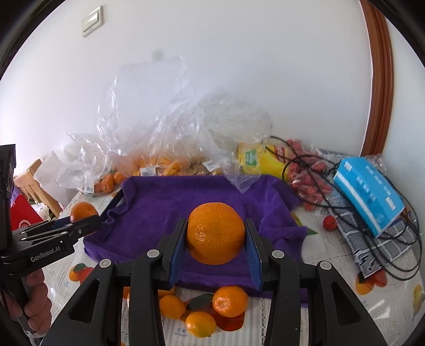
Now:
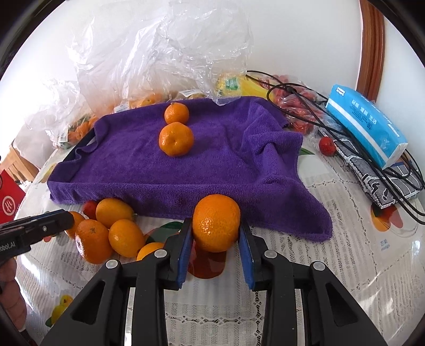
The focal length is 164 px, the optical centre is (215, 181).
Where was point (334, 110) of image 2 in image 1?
[340, 182]
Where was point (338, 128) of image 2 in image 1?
[341, 204]
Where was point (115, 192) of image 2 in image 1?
hidden
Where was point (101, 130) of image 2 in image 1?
[130, 193]
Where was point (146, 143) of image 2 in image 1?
[176, 218]
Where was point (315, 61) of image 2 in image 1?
[327, 120]
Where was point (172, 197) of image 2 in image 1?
[209, 283]
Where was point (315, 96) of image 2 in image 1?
[325, 165]
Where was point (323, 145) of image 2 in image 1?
[326, 224]
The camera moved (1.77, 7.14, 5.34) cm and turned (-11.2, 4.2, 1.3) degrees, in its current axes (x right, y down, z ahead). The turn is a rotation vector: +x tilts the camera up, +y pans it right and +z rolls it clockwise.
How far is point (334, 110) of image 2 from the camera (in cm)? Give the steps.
Match in image 1: (340, 182)
Lens distortion: too large to triangulate
Depth by eye ≈ 21.3 cm
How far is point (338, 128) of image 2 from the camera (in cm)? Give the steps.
Match in image 1: (341, 204)
Lens distortion: too large to triangulate
Depth by eye ≈ 19.8 cm
